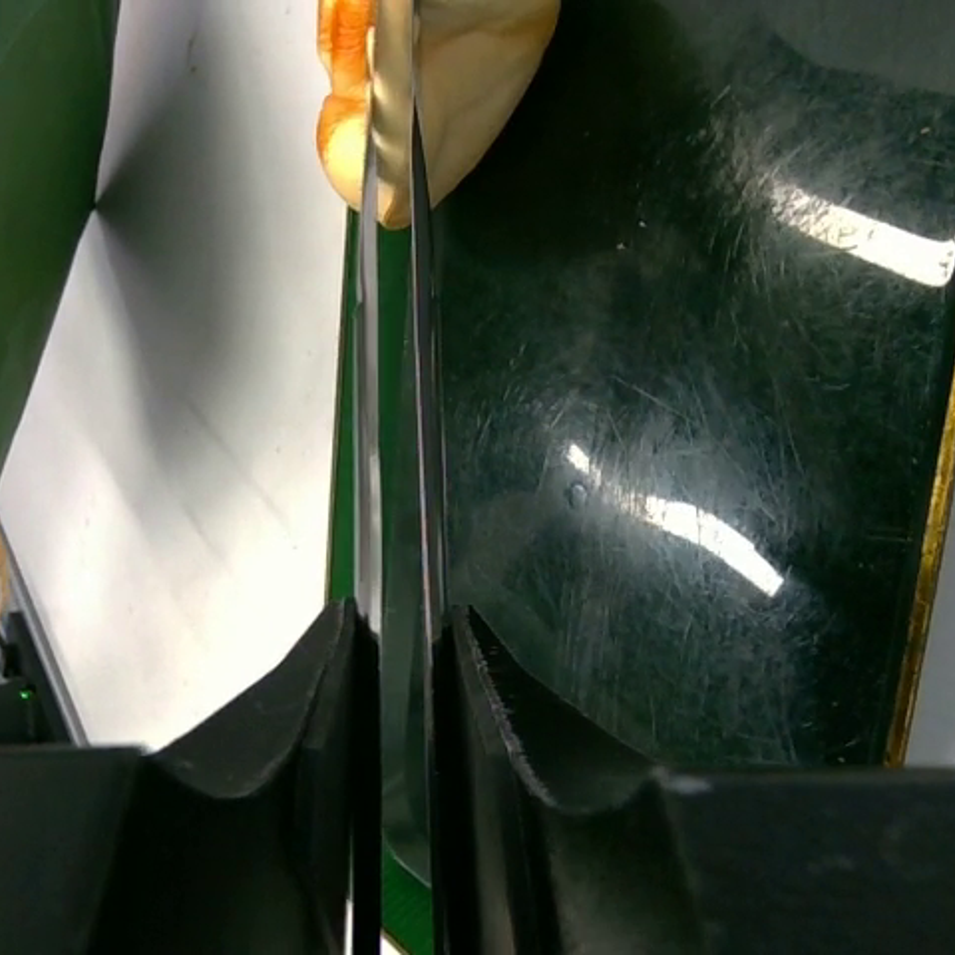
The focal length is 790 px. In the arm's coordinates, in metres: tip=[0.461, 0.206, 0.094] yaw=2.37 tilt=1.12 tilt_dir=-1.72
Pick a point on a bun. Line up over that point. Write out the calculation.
Bun: at (482, 48)
Where the gripper would land: (641, 548)
Error right in the image ≈ -0.017 m
Error up in the image ≈ 0.118 m
Image right, in the arm's axes = (cos(yaw), sin(yaw)) = (cos(2.37), sin(2.37)) = (-0.717, 0.697)
Image up, in the arm's axes = (-sin(yaw), cos(yaw)) = (-0.697, -0.717)
Move = error right × image right + error up × image up = -0.017 × (-0.717, 0.697) + 0.118 × (-0.697, -0.717) = (-0.070, -0.096) m
Goal = tip + move = (0.461, 0.206) + (-0.070, -0.096) = (0.391, 0.110) m
Distance to move = √((-0.070)² + (-0.096)²) = 0.119 m
Lined up already (within 0.02 m)? 0.119 ≥ 0.02, so no
